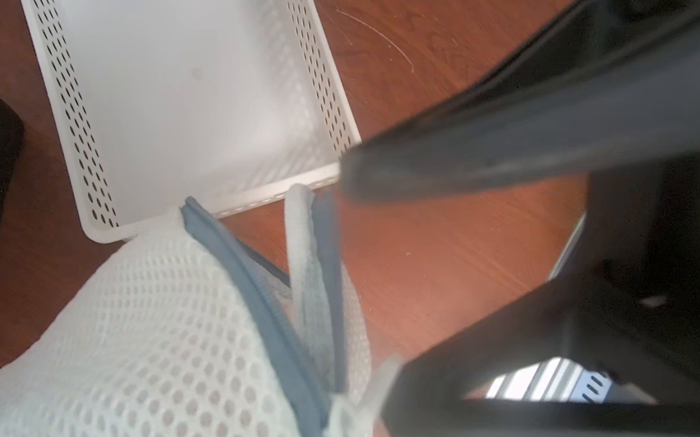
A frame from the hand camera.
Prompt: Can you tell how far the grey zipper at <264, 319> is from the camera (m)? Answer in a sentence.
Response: By my estimate, the grey zipper at <264, 319> is 0.081 meters from the camera.

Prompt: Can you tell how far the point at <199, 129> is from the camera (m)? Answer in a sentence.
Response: By my estimate, the point at <199, 129> is 0.434 meters from the camera.

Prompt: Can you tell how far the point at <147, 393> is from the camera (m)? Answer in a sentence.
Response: By my estimate, the point at <147, 393> is 0.073 meters from the camera.

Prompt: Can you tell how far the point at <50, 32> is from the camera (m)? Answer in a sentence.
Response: By my estimate, the point at <50, 32> is 0.379 meters from the camera.

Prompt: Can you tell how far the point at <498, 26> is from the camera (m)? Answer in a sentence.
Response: By my estimate, the point at <498, 26> is 0.540 meters from the camera.

